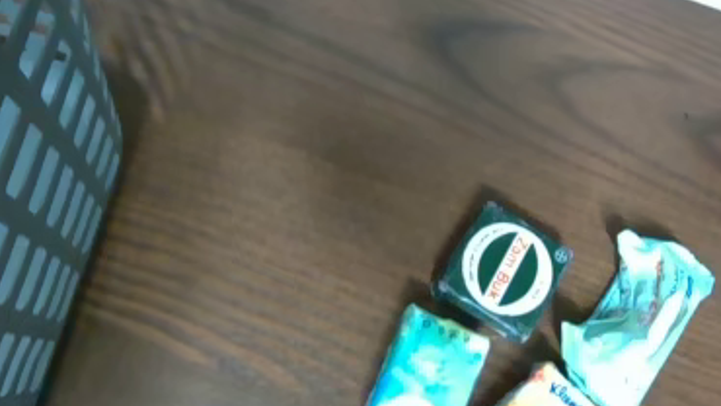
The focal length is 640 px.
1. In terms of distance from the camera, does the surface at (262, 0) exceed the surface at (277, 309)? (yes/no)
Yes.
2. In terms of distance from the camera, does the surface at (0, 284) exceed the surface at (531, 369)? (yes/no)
No.
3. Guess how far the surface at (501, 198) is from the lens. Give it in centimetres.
41.7
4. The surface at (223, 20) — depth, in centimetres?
43.3
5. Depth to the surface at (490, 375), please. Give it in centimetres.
38.3
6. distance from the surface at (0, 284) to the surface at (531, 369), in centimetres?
29.4
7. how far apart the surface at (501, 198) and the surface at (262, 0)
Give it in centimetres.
21.0
